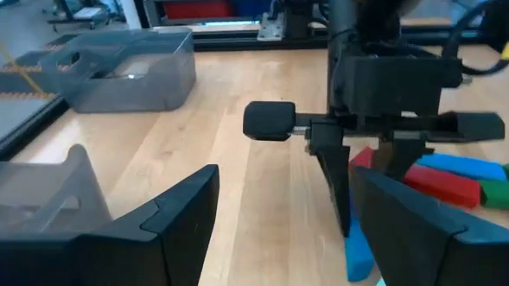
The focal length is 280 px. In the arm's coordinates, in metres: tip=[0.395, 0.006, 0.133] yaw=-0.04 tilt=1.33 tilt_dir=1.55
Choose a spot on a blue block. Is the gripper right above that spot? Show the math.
Blue block: pixel (474, 168)
Where the gripper would land: below the picture
Offset right in the picture ≈ 0.195 m
Offset up in the picture ≈ 0.127 m
Picture right, in the arm's axes = (cos(yaw), sin(yaw)) = (cos(-0.04), sin(-0.04)) = (0.999, -0.040)
Picture up, in the arm's axes = (-sin(yaw), cos(yaw)) = (0.040, 0.999)
Move = offset right * picture right + offset up * picture up = 0.195 * (0.999, -0.040) + 0.127 * (0.040, 0.999) = (0.200, 0.119) m
Target = tip + move = (0.395, 0.006) + (0.200, 0.119) = (0.595, 0.125) m
Length of the move = sqrt(0.200^2 + 0.119^2) = 0.233 m
Lined up (within 0.02 m)? 0.233 >= 0.02, so no
